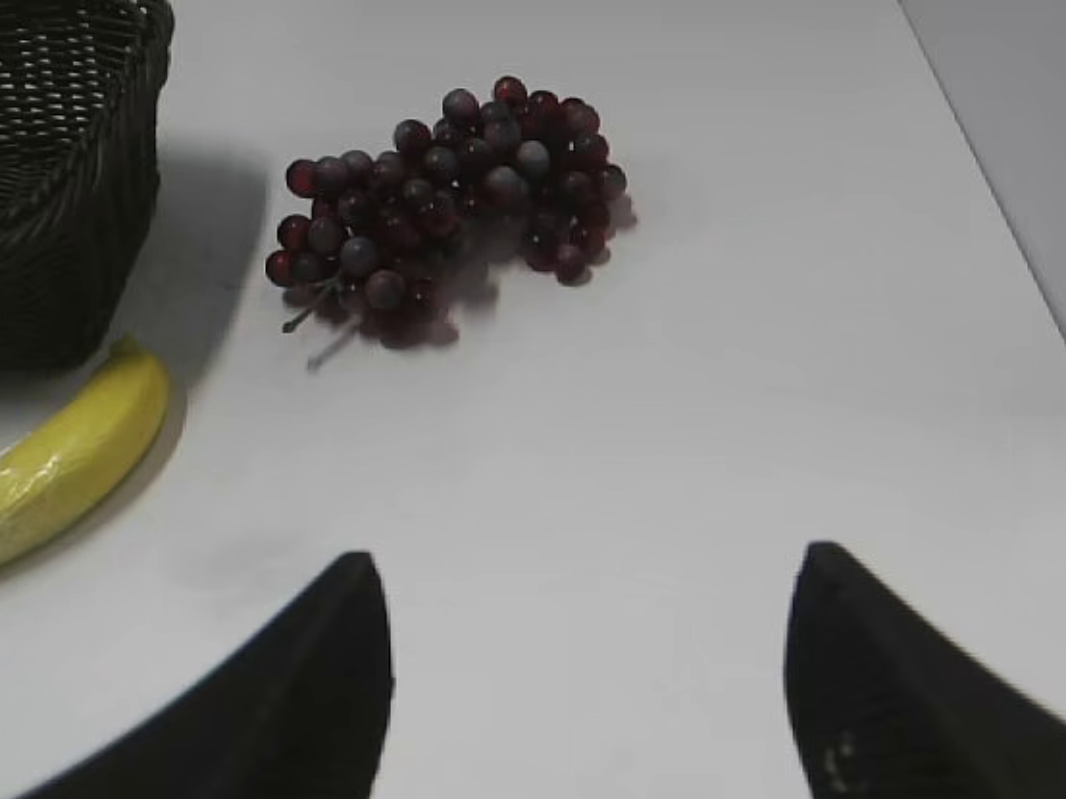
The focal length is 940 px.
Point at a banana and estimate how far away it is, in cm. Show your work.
Pixel: (62, 464)
Edge pixels: (37, 429), (103, 499)
Span in pixels = √((103 - 37)² + (499 - 429)²) = 96 px
True span ≈ 3.6 cm
Depth = focal length × true span / span in pixels = 940 × 3.6 / 96 = 35.2 cm
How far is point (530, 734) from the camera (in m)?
0.332
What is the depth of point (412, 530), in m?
0.381
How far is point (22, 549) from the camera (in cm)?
35.4
